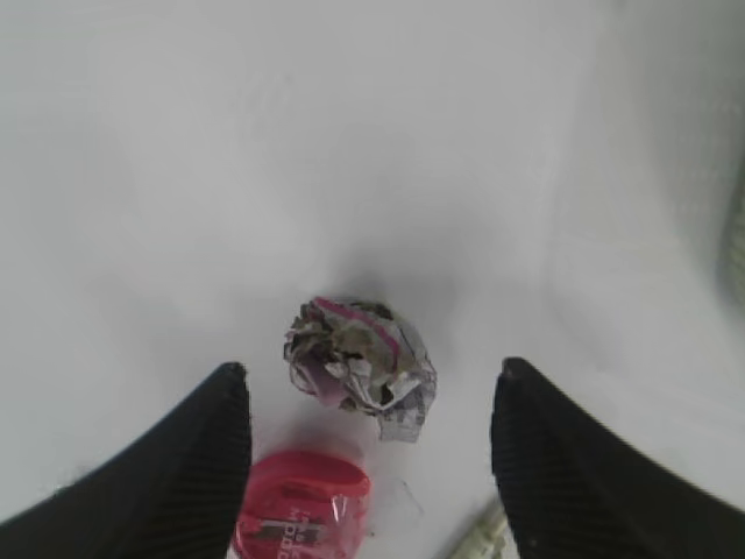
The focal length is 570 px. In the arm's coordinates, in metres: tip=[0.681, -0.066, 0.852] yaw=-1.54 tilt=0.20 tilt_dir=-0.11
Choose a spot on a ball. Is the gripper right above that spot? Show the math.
Ball: at (362, 367)
Where the gripper would land: (363, 328)
Gap right in the picture ≈ 0.000 m
Gap up in the picture ≈ -0.012 m
Picture right, in the arm's axes = (cos(yaw), sin(yaw)) = (cos(-1.54), sin(-1.54)) = (0.031, -1.000)
Picture up, in the arm's axes = (-sin(yaw), cos(yaw)) = (1.000, 0.031)
Move = gap right * picture right + gap up * picture up = 0.000 * (0.031, -1.000) + (-0.012) * (1.000, 0.031) = (-0.012, 0.000) m
Goal = tip + move = (0.681, -0.066) + (-0.012, 0.000) = (0.669, -0.066) m
Distance to move = sqrt((-0.012)^2 + 0.000^2) = 0.012 m
Lined up (within 0.02 m)? 0.012 < 0.02, so yes
